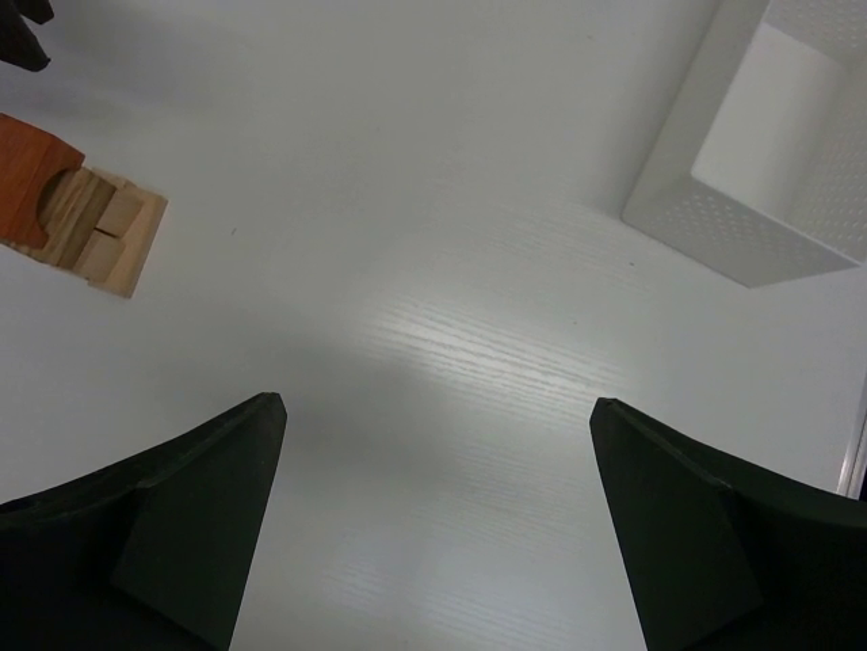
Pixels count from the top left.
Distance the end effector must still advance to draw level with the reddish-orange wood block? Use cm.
~16.9 centimetres.
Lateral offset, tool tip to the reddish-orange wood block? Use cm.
Left: 20.8 centimetres.
